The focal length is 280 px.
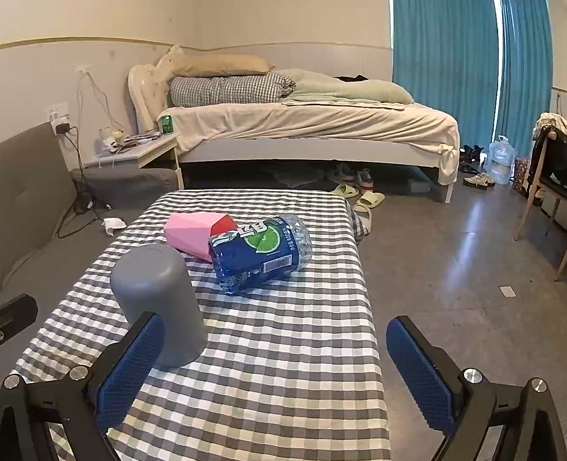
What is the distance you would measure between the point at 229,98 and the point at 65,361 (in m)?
1.792

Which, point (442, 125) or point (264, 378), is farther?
point (442, 125)

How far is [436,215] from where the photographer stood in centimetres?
155.5

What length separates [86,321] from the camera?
0.855 ft

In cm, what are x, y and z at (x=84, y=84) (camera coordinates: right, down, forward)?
(-107.5, -80.5, 104.6)

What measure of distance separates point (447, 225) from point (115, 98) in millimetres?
2193

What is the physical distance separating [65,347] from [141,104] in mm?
1746

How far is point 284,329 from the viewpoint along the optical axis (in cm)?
26.9

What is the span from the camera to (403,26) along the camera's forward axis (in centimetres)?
230.8

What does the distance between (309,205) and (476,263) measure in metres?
1.122

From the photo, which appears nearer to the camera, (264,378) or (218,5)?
(264,378)

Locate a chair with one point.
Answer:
(559, 187)

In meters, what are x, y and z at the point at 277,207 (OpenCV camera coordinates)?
(-0.011, -0.044, 0.514)

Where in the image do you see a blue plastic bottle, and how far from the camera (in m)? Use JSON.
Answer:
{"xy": [261, 252], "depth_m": 0.298}

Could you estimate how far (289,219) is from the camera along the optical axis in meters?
0.325

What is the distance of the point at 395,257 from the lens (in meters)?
1.208

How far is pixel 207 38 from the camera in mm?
2526

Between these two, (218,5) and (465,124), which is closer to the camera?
(218,5)

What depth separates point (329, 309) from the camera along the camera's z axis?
291 mm
